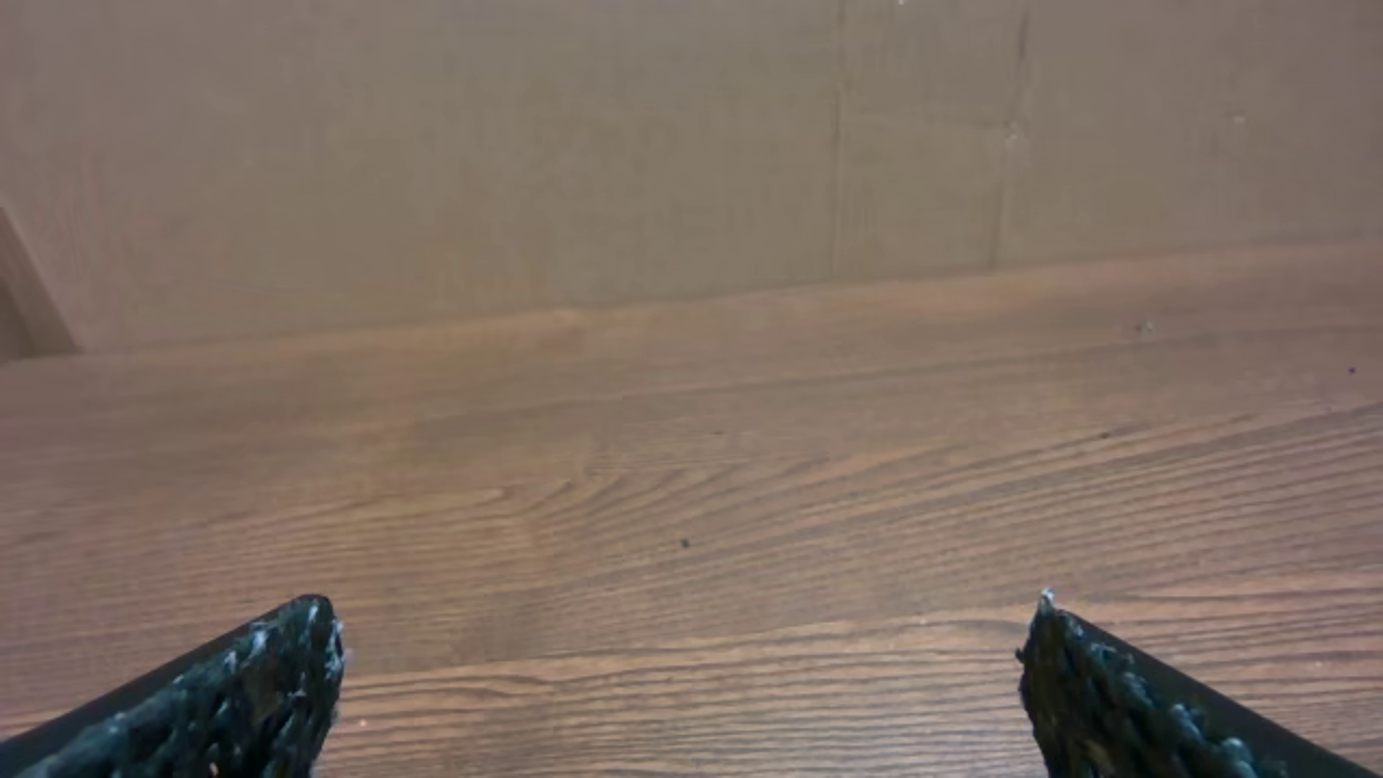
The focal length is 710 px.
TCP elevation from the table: 16.8 cm
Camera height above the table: 24.5 cm
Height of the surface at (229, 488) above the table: 0.0 cm
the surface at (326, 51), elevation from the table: 21.9 cm
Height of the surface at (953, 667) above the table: 0.0 cm
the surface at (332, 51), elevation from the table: 21.8 cm
